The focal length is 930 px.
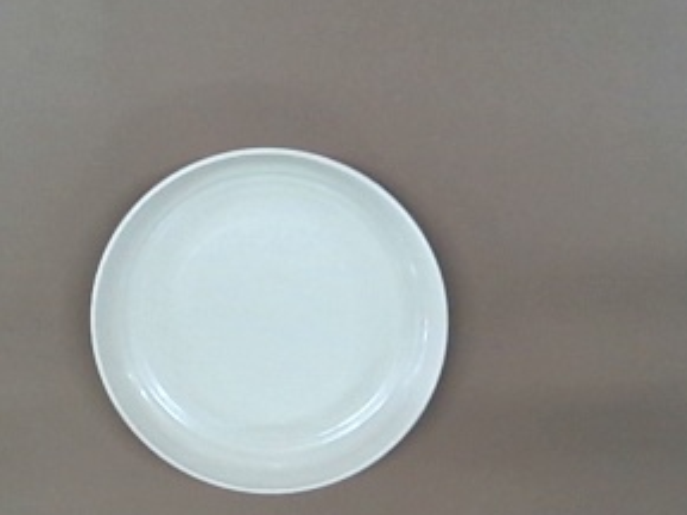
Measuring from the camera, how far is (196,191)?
1.668 ft

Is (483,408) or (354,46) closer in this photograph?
(354,46)

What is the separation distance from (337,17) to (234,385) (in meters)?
0.214

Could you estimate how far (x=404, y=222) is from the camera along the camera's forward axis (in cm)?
50.4

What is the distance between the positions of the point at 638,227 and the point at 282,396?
0.225 meters

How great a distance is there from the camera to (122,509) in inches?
21.71

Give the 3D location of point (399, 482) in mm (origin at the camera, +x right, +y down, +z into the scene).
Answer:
(33, 136, 552)

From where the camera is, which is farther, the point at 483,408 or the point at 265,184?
the point at 483,408

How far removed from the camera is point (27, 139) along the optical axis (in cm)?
51.1

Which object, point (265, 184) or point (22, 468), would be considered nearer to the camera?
point (265, 184)

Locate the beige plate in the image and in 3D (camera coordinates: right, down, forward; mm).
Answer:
[268, 320], at (-44, 37, 528)

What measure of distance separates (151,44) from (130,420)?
0.690 feet

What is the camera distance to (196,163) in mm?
492

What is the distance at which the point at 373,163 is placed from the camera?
1.702 feet

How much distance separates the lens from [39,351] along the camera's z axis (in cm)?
53.3

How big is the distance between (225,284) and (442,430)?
0.508ft

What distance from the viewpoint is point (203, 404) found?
0.536m

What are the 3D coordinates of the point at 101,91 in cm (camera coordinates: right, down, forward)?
(-13.4, -9.1, 50.7)
